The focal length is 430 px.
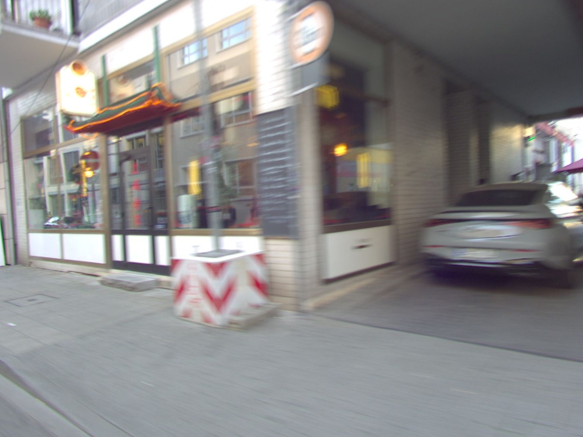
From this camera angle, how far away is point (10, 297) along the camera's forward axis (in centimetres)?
737

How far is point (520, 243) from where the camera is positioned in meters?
5.13

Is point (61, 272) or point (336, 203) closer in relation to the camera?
point (336, 203)

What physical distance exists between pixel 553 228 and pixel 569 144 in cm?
2095

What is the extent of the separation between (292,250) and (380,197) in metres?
2.51

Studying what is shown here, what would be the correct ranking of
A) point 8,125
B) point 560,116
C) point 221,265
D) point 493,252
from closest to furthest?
point 221,265 < point 493,252 < point 8,125 < point 560,116

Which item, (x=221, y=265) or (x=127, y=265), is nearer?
(x=221, y=265)

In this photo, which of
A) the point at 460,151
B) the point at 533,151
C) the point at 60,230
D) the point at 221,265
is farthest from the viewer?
the point at 533,151

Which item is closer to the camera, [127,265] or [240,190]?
[240,190]

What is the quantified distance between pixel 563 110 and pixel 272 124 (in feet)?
42.6

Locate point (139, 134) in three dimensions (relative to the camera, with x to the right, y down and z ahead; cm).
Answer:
(-295, -158, 839)

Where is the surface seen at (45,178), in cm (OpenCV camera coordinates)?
(-629, -100, 1104)

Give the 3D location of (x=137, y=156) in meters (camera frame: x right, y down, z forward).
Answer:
(-2.66, -1.05, 7.47)

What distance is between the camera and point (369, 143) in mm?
7169

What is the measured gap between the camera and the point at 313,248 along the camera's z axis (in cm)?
524

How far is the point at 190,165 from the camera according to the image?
7097 millimetres

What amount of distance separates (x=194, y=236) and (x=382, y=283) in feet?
9.48

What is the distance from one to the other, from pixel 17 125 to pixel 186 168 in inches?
267

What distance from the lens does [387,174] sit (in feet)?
23.0

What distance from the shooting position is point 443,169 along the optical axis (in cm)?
862

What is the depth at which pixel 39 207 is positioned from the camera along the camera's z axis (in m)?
10.9

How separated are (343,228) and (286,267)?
98cm

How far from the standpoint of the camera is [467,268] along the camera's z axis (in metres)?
5.58
